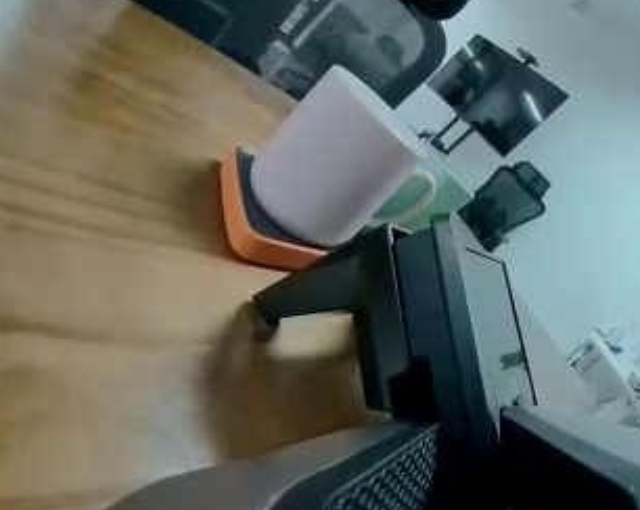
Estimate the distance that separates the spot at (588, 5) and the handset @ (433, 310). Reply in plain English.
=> The straight-line distance between the spot at (588, 5) and the handset @ (433, 310) is 357.5cm.
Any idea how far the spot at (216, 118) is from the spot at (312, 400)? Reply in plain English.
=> The estimated distance from the spot at (312, 400) to the spot at (216, 118) is 23.1cm.
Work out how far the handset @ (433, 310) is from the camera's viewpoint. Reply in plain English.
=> The camera sees the handset @ (433, 310) at a depth of 9.6cm.
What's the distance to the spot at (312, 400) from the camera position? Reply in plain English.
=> The distance between the lens and the spot at (312, 400) is 15.0cm.
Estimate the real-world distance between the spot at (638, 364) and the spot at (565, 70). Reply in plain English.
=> The segment joining the spot at (638, 364) and the spot at (565, 70) has a length of 242.8cm.
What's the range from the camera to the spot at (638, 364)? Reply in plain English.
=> From the lens, the spot at (638, 364) is about 75.5cm away.
